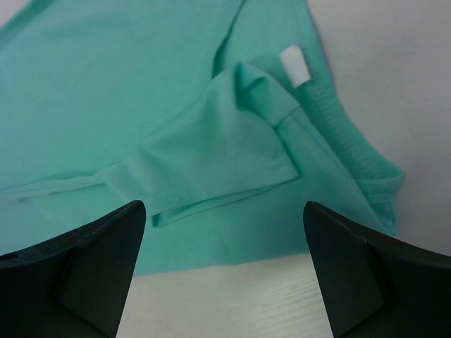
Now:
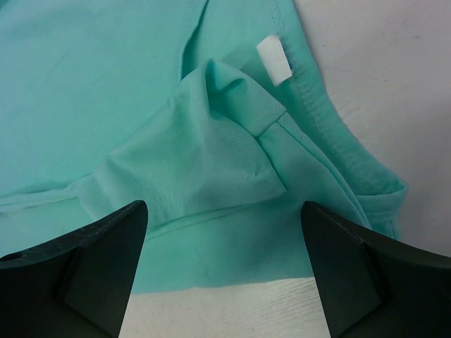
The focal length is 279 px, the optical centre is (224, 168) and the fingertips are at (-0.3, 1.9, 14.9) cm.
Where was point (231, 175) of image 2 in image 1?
[251, 161]
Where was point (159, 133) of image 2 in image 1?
[190, 124]
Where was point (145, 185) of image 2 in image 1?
[173, 170]
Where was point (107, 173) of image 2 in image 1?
[138, 160]
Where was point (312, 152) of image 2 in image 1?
[320, 144]
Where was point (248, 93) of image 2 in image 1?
[269, 90]
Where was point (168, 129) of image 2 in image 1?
[198, 121]
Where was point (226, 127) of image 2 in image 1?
[249, 118]
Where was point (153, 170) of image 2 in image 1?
[184, 156]
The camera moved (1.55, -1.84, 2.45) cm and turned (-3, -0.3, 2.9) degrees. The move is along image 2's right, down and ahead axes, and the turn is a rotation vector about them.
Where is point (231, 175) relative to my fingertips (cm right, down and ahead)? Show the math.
In image 1: (251, 161)
Lens distortion: small
Corrected for the turn = (251, 161) rotated by (3, 0.3, -2.9) degrees = (252, 145)
Disparity in y = 145 - 175 = -30 px
Pixels from centre = 145 - 168 = -23 px
Depth = (focal length × move down - pixels from centre × move ahead) / disparity = (279 × (-1.84) - (-23) × 2.45) / (-30) = (-513.36 - (-56.35)) / (-30) = -457.01 / (-30) = 15.2 cm
Right of the camera = (x - centre x) × depth / focal length = (231 - 224) × 15.2 / 279 = 0.4 cm
Down from the camera = (y - centre y) × depth / focal length = (175 - 168) × 15.2 / 279 = 0.4 cm
Offset = (right, down, depth) - fingertips = (0.4, 0.4, 15.2) - (-0.3, 1.9, 14.9) = (0.7, -1.5, 0.3) cm
Between the fingers? maybe
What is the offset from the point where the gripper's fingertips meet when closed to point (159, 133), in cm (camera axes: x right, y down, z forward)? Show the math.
In image 1: (190, 124)
Lens distortion: small
Corrected for the turn = (190, 124) rotated by (3, 0.3, -2.9) degrees = (189, 111)
Disparity in x = 189 - 159 = 30 px
Pixels from centre = 189 - 224 = -35 px
Depth = (focal length × move right - pixels from centre × move ahead) / disparity = (279 × 1.55 - (-35) × 2.45) / 30 = (432.45 - (-85.75)) / 30 = 518.2 / 30 = 17.3 cm
Right of the camera = (x - centre x) × depth / focal length = (159 - 224) × 17.3 / 279 = -4.0 cm
Down from the camera = (y - centre y) × depth / focal length = (133 - 168) × 17.3 / 279 = -2.2 cm
Offset = (right, down, depth) - fingertips = (-4.0, -2.2, 17.3) - (-0.3, 1.9, 14.9) = (-3.7, -4.1, 2.4) cm
Between the fingers? no
